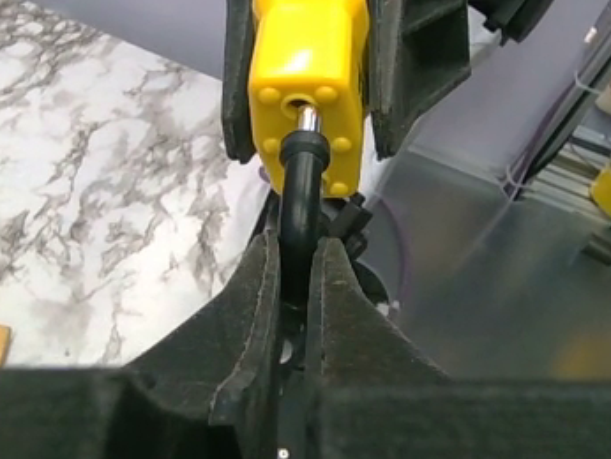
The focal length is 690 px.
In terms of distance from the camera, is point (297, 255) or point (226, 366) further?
point (297, 255)

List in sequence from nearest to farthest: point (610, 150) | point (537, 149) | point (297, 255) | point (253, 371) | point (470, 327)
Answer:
point (253, 371), point (297, 255), point (470, 327), point (537, 149), point (610, 150)

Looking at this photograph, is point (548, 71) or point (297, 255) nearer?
point (297, 255)

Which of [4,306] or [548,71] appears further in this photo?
[548,71]

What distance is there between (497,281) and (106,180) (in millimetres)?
446

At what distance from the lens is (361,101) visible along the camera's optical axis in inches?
6.36

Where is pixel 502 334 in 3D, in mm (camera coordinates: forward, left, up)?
(751, -213, -112)

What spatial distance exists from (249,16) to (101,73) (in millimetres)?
685

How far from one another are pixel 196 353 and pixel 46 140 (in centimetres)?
69.8

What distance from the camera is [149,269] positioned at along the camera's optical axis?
0.669 m

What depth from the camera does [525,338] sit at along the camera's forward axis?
2.483 feet

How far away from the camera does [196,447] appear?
0.046 meters

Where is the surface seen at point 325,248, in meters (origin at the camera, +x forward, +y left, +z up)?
(0.134, -0.004, -0.003)

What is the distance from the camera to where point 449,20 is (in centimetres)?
21.3

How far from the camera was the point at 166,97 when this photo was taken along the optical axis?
821mm

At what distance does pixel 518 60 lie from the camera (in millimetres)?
803

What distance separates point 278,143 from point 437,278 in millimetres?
635

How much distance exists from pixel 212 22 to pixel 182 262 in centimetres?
34.2

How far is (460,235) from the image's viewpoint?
0.825m

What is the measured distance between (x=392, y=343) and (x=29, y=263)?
1.974ft

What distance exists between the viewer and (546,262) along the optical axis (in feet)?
2.763

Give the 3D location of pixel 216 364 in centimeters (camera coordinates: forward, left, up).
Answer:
(8.3, 1.0, -1.6)

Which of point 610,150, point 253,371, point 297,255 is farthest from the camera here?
point 610,150
